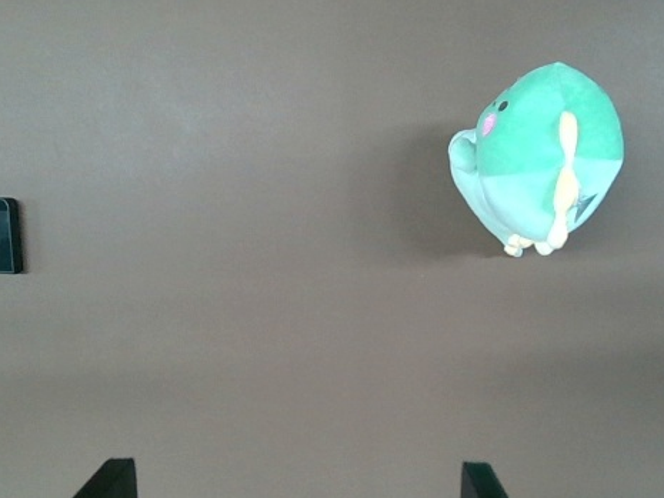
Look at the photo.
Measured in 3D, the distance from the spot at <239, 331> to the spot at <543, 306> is thirty-three centimetres.
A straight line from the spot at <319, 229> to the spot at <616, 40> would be thirty-four centimetres long.
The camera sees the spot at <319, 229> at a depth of fifty-eight centimetres.
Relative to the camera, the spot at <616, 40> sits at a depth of fifty-three centimetres.
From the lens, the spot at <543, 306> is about fifty-seven centimetres away.
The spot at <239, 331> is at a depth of sixty-one centimetres.
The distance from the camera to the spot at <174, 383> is sixty-three centimetres.
